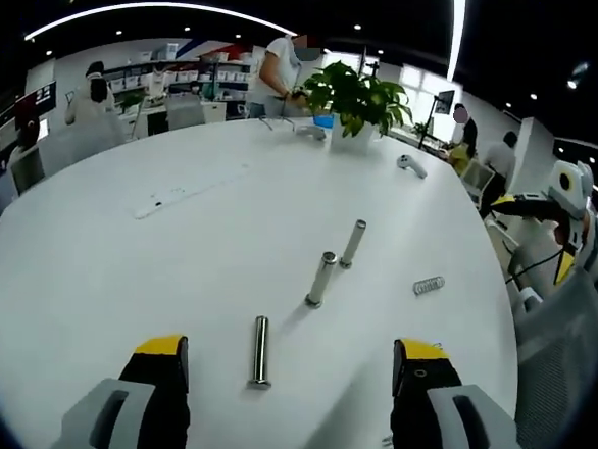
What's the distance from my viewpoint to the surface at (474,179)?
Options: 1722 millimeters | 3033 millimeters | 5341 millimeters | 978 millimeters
1722 millimeters
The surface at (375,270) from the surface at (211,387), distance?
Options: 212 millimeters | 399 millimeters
212 millimeters
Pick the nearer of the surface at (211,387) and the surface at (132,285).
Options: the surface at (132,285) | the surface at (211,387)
the surface at (211,387)
